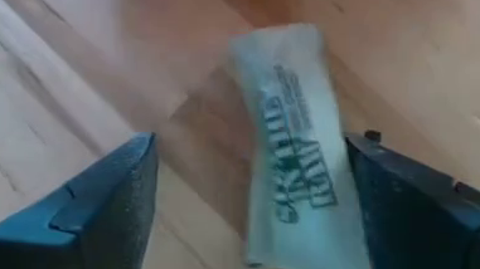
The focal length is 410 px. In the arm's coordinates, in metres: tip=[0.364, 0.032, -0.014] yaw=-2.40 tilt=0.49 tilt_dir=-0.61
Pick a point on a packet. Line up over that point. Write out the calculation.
Packet: pixel (304, 220)
Where the gripper would land: (254, 147)
Gap right in the image ≈ 0.012 m
Gap up in the image ≈ -0.016 m
Image right, in the arm's axes = (cos(yaw), sin(yaw)) = (cos(-2.40), sin(-2.40)) = (-0.737, -0.675)
Image up, in the arm's axes = (-sin(yaw), cos(yaw)) = (0.675, -0.737)
Move = gap right × image right + gap up × image up = 0.012 × (-0.737, -0.675) + (-0.016) × (0.675, -0.737) = (-0.020, 0.004) m
Goal = tip + move = (0.364, 0.032) + (-0.020, 0.004) = (0.344, 0.036) m
Length of the move = √((-0.020)² + 0.004²) = 0.02040 m
Lined up already (within 0.02 m)? 0.02040 ≥ 0.02, so no
